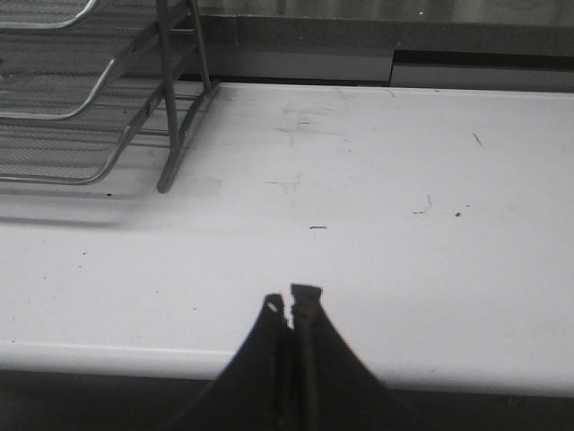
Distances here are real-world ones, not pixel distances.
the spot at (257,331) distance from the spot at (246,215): 12.3 in
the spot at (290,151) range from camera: 19.8 in
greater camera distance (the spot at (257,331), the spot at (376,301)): the spot at (376,301)
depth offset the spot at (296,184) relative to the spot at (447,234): 2.5 in
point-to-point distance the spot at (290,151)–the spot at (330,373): 17.2 in
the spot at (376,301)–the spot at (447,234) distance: 4.2 in
